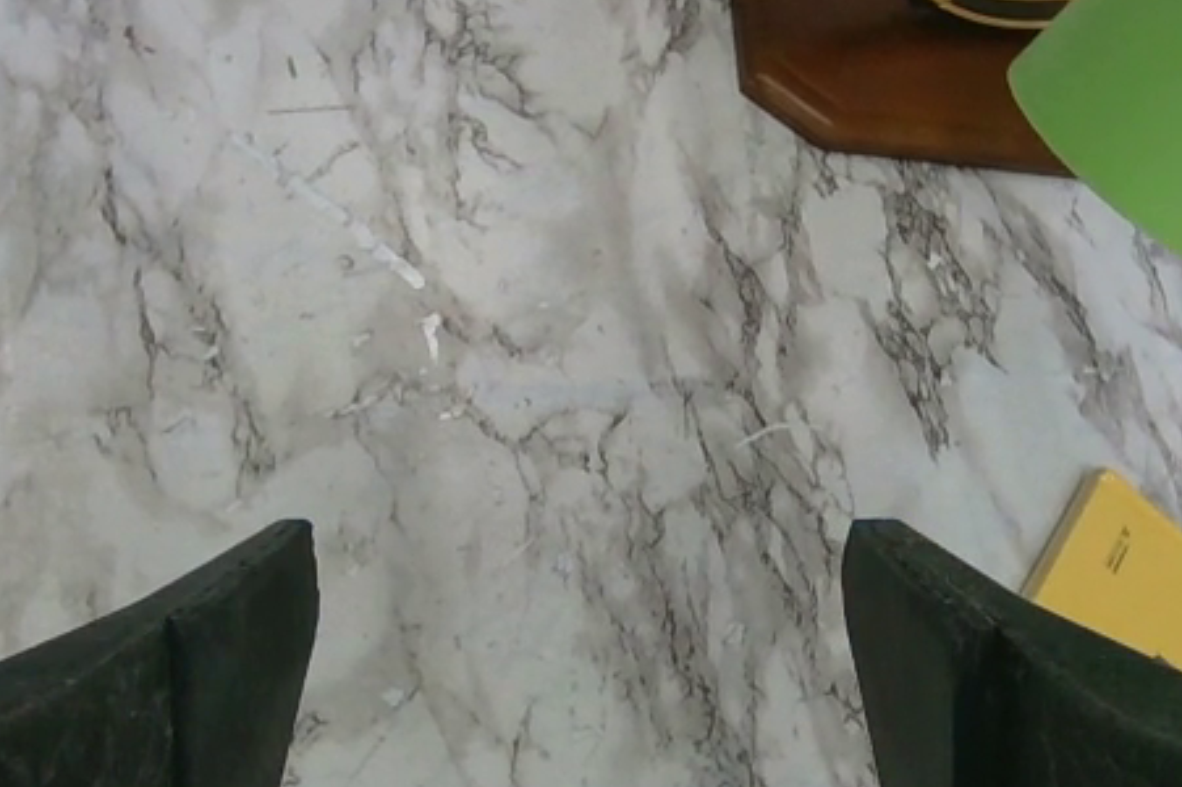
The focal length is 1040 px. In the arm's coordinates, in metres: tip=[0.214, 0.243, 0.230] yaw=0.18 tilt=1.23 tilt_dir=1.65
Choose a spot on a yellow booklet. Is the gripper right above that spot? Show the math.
Yellow booklet: pixel (1123, 570)
Going straight down, the gripper lands at: (418, 672)
Gap right in the picture ≈ 0.278 m
Gap up in the picture ≈ 0.043 m
Picture right, in the arm's axes = (cos(yaw), sin(yaw)) = (cos(0.18), sin(0.18)) = (0.984, 0.179)
Picture up, in the arm's axes = (-sin(yaw), cos(yaw)) = (-0.179, 0.984)
Move = gap right · picture right + gap up · picture up = 0.278 · (0.984, 0.179) + 0.043 · (-0.179, 0.984) = (0.266, 0.092) m
Target = tip + move = (0.214, 0.243) + (0.266, 0.092) = (0.480, 0.335) m
Length of the move = √(0.266² + 0.092²) = 0.281 m
Lined up (within 0.02 m)? 0.281 ≥ 0.02, so no
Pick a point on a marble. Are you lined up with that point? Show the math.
Marble: pixel (342, 184)
Going straight down, the gripper lands at: (418, 672)
Gap right in the picture ≈ -0.039 m
Gap up in the picture ≈ 0.178 m
Picture right, in the arm's axes = (cos(yaw), sin(yaw)) = (cos(0.18), sin(0.18)) = (0.984, 0.179)
Picture up, in the arm's axes = (-sin(yaw), cos(yaw)) = (-0.179, 0.984)
Move = gap right · picture right + gap up · picture up = -0.039 · (0.984, 0.179) + 0.178 · (-0.179, 0.984) = (-0.070, 0.168) m
Target = tip + move = (0.214, 0.243) + (-0.070, 0.168) = (0.144, 0.411) m
Length of the move = √((-0.070)² + 0.168²) = 0.182 m
Lined up (within 0.02 m)? 0.182 ≥ 0.02, so no
